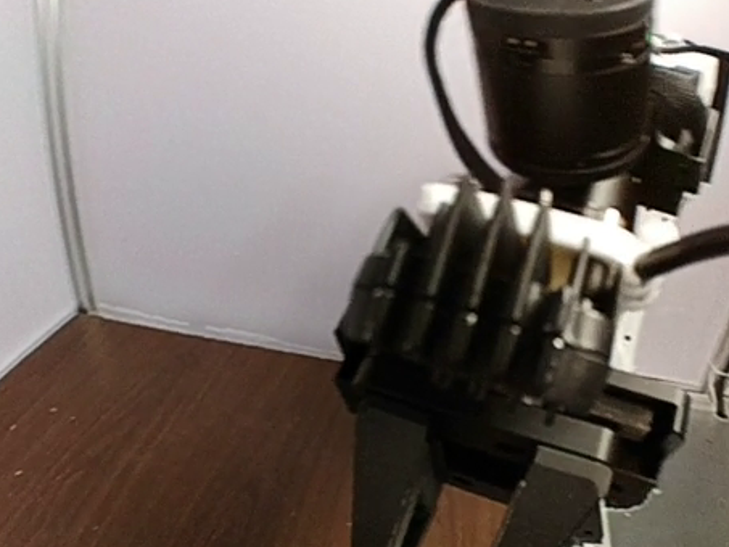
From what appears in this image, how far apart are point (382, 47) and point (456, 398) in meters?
0.56

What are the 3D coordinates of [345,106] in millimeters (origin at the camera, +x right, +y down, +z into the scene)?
(-24, -204, 643)

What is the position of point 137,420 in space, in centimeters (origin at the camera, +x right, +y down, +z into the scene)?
(-27.3, 17.2, 59.4)

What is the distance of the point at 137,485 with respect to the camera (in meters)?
0.51

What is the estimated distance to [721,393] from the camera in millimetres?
647

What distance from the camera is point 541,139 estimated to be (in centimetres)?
14.9

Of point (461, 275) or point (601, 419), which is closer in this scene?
point (461, 275)

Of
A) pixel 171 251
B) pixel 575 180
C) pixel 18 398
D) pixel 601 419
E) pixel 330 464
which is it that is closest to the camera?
pixel 601 419

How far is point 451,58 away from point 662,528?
565 millimetres

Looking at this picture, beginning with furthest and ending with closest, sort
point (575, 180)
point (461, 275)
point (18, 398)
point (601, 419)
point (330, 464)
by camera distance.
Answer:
point (18, 398) > point (330, 464) > point (575, 180) > point (601, 419) > point (461, 275)

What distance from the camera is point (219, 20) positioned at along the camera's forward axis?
0.64 metres

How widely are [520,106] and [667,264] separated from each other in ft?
0.27

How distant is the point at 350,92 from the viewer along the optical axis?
635 mm

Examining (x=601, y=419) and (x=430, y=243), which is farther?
(x=601, y=419)

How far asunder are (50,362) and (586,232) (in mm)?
789

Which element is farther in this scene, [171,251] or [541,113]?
[171,251]

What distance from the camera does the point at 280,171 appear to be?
69.7 centimetres

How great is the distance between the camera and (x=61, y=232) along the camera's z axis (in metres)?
0.80

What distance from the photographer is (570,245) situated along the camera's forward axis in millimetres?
77

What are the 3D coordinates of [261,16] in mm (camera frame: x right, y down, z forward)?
(-128, -323, 622)

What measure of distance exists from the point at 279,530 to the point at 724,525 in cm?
47.8

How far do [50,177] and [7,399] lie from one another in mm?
357

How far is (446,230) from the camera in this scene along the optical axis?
0.226 feet
